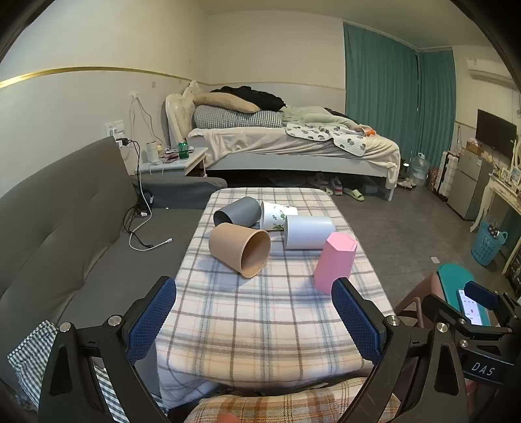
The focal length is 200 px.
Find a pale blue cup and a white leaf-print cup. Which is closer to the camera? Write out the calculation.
Pale blue cup: at (309, 232), depth: about 38.5 cm
White leaf-print cup: at (276, 214), depth: about 44.6 cm
Compare the depths: 38.5 < 44.6
Answer: pale blue cup
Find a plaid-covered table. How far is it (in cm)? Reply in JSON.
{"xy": [260, 312], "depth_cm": 29.6}
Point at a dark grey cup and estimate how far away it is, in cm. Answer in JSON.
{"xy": [237, 211], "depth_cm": 44.3}
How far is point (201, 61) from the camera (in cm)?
199.9
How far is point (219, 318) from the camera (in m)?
0.287
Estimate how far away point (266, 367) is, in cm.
21.7
